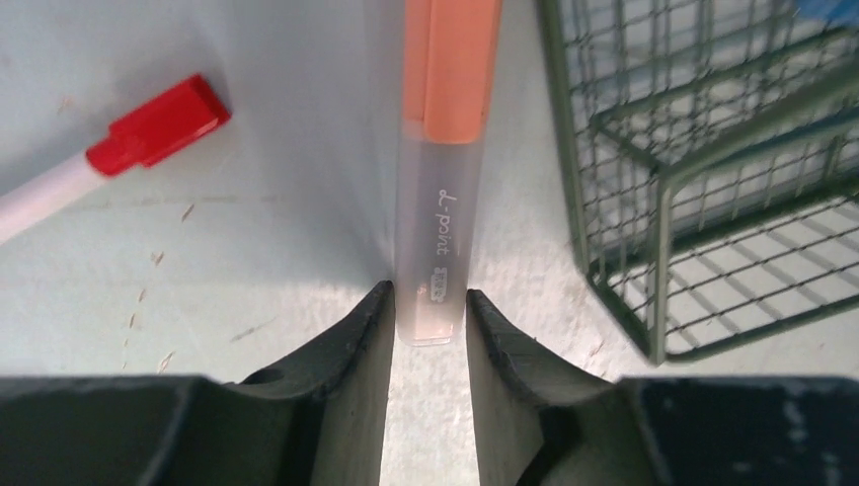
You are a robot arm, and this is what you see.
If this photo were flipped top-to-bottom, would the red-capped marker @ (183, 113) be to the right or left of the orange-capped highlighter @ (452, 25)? Left
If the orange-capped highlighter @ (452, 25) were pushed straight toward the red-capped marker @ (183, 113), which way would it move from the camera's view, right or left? Left
